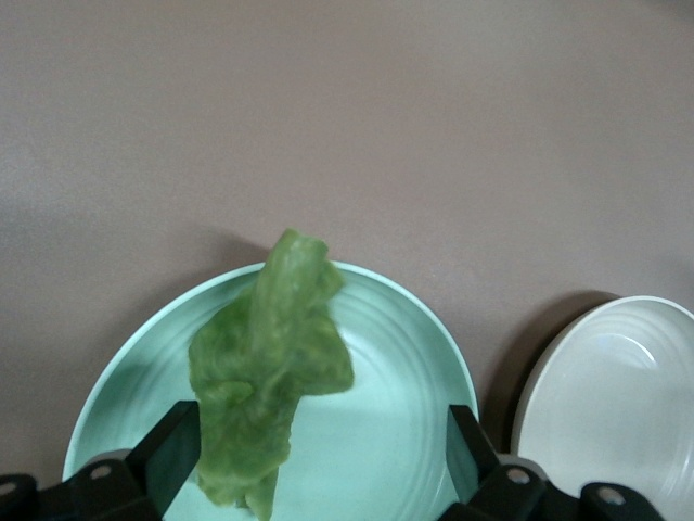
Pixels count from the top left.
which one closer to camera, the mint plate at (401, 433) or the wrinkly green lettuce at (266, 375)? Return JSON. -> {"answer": "wrinkly green lettuce"}
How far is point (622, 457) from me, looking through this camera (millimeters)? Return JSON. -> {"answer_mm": 303}
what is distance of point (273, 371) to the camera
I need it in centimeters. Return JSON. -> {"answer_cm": 17.2}
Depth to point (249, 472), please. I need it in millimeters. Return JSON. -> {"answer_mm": 177}
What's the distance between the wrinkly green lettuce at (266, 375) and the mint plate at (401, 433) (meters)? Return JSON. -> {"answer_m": 0.102}
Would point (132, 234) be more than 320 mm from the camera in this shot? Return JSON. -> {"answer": false}
